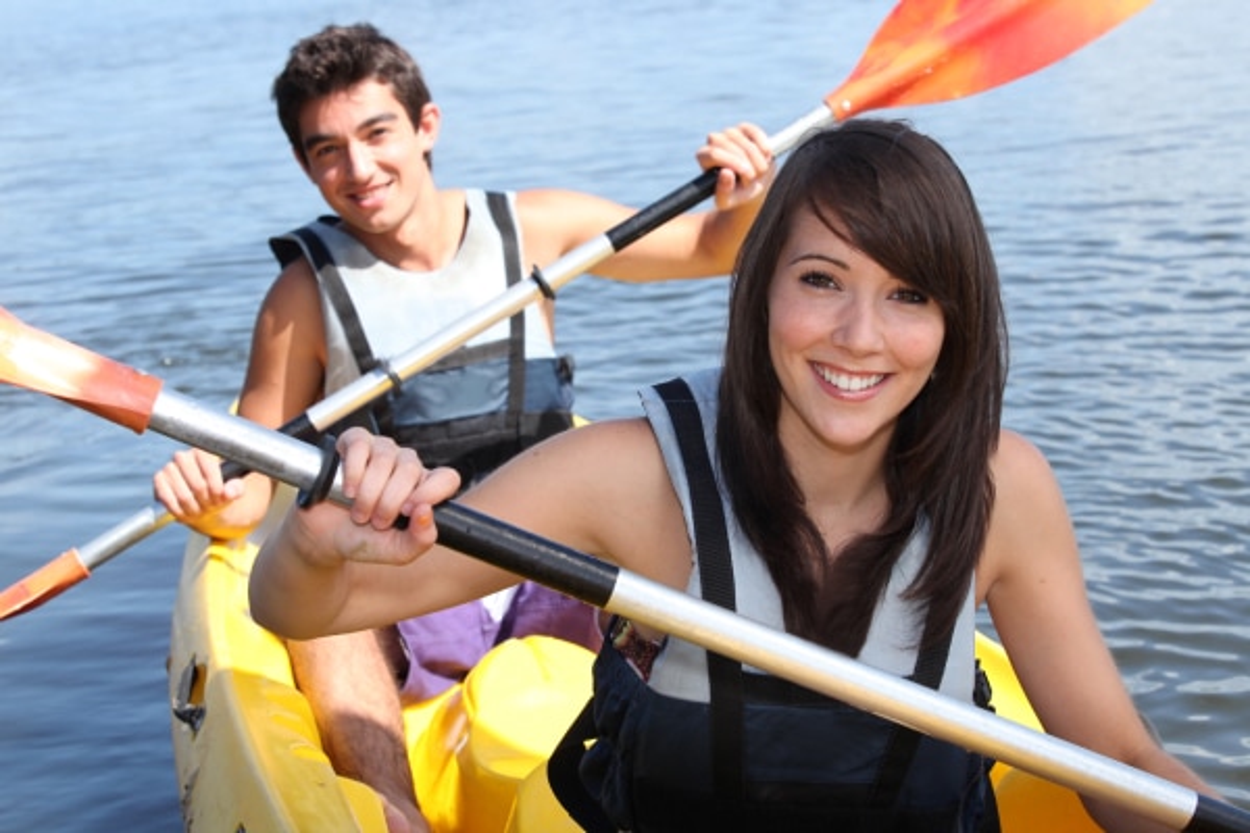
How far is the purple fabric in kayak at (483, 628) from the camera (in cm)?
302.7
